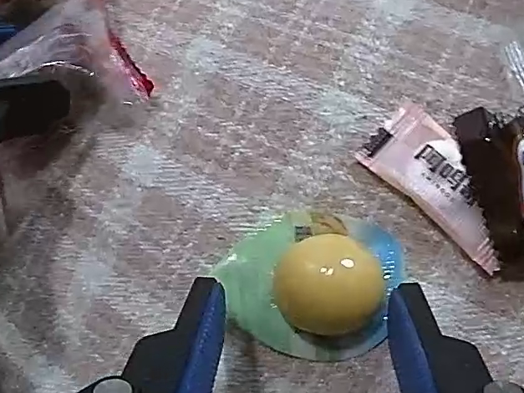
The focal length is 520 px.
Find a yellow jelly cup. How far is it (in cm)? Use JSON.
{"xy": [326, 283], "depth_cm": 12.0}
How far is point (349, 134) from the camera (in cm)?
14.4
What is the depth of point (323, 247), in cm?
12.6
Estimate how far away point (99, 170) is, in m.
0.161
